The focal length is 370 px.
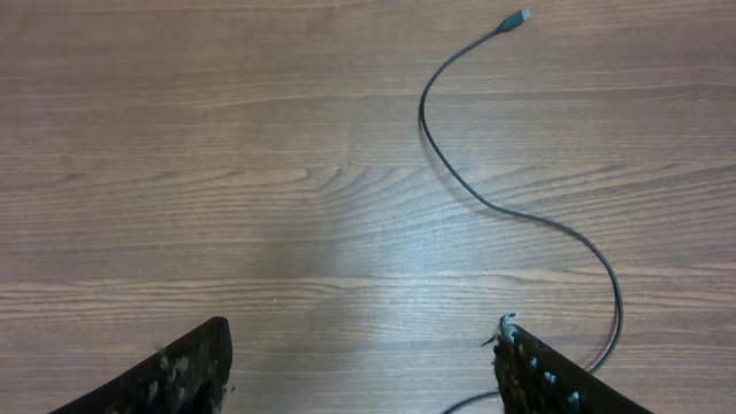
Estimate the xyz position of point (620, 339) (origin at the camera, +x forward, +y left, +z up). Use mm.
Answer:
(407, -276, -145)

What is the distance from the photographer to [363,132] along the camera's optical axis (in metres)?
0.439

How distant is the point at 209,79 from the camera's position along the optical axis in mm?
445

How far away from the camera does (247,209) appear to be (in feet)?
1.374

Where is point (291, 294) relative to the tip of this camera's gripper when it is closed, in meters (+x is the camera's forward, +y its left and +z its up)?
(0.309, 0.084, -0.060)

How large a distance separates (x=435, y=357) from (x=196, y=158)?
34.7cm

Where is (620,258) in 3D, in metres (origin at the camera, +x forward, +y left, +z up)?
(0.423, -0.286, -0.057)

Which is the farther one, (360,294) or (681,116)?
(681,116)

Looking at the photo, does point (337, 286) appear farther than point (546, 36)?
No

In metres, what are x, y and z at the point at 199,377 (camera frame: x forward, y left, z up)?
(0.079, 0.036, -0.036)

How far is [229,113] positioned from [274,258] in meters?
0.180

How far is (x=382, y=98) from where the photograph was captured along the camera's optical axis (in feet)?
1.470

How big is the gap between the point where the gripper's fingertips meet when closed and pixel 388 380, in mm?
333

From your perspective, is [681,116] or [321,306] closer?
[321,306]

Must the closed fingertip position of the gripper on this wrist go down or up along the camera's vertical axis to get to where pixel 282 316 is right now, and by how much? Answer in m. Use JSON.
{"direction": "down", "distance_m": 0.083}

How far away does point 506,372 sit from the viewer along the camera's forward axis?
8.9cm

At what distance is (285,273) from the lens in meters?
0.408

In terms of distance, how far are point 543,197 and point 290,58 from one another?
0.344 meters

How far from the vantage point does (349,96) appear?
447 mm

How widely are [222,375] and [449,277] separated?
34.7cm

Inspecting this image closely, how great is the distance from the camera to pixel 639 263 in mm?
422

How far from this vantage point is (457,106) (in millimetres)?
449

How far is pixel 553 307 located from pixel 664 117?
27.6cm

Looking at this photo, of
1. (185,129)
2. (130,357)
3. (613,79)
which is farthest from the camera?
(613,79)

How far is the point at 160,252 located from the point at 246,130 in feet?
0.545

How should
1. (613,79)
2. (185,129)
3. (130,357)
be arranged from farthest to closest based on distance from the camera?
(613,79)
(185,129)
(130,357)

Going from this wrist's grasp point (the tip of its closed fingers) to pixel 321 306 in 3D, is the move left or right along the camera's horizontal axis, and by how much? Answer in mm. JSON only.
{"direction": "left", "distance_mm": 51}
